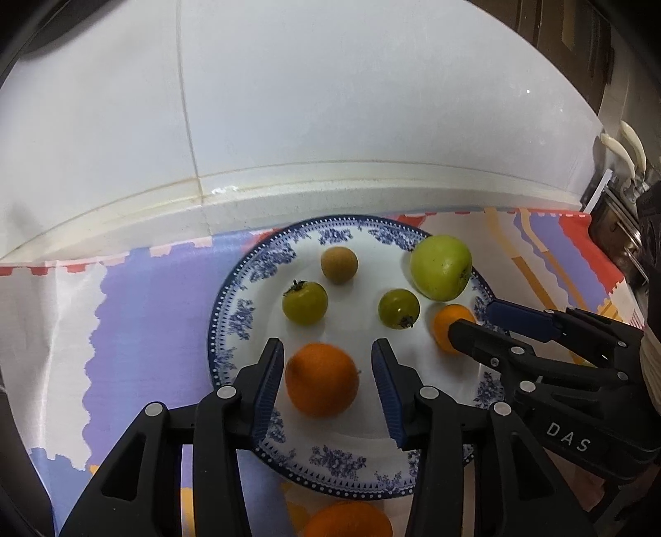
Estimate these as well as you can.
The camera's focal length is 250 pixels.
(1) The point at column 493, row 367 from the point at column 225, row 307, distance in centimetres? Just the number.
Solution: 16.2
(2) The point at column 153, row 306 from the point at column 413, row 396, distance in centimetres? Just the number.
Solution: 18.8
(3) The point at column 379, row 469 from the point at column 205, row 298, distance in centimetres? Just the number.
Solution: 16.2
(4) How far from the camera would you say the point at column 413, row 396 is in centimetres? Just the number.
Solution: 7.3
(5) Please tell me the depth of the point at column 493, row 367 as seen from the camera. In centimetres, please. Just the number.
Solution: 9.8
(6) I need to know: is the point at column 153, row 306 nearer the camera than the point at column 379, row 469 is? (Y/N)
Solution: N
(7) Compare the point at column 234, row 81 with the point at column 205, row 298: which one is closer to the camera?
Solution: point at column 234, row 81
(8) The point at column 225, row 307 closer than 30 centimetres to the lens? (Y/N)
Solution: Y
